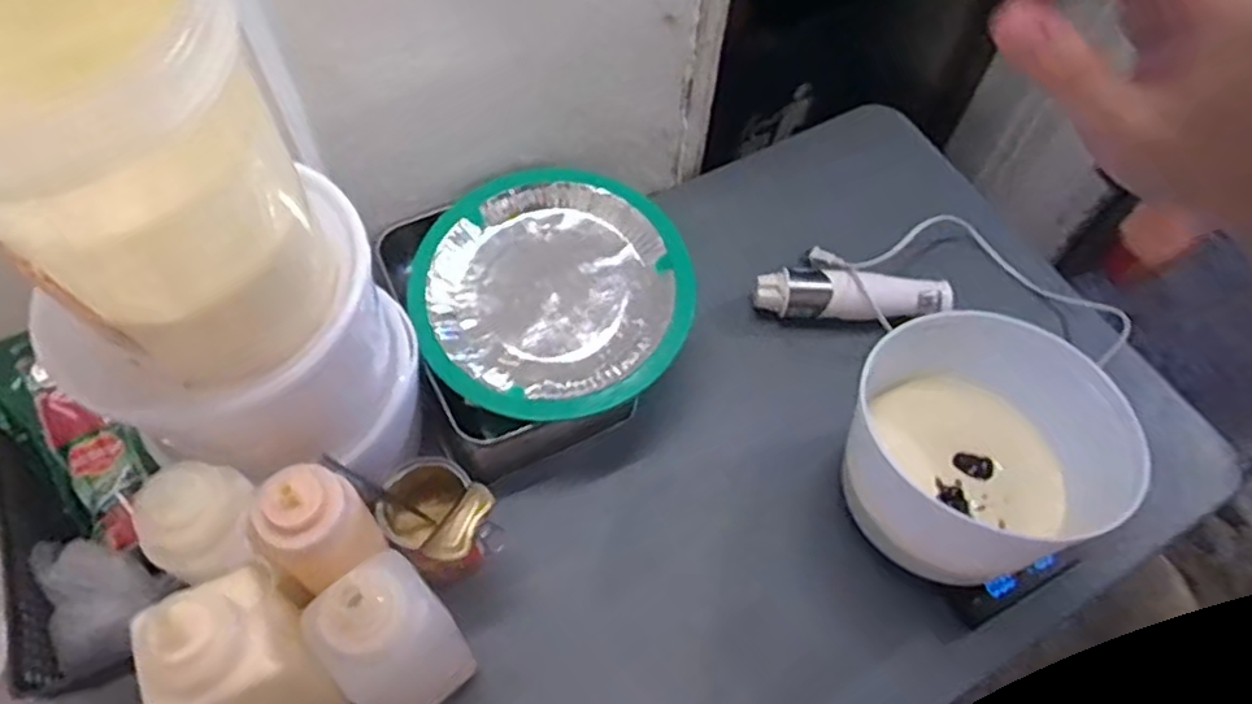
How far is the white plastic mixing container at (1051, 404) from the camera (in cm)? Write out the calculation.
Edge pixels: (841, 462), (1152, 462)
Real span ≈ 26.3 cm
Apparent span = 1152 − 841 = 311 px
Focal length ≈ 780 px
Distance = focal length × real span ÷ apparent span = 780 × 26.3 ÷ 311 = 66.0 cm
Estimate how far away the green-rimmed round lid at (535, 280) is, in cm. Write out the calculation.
Edge pixels: (407, 294), (698, 294)
Real span ≈ 26.7 cm
Apparent span = 698 − 407 = 291 px
Distance = focal length × real span ÷ apparent span = 780 × 26.7 ÷ 291 = 71.6 cm
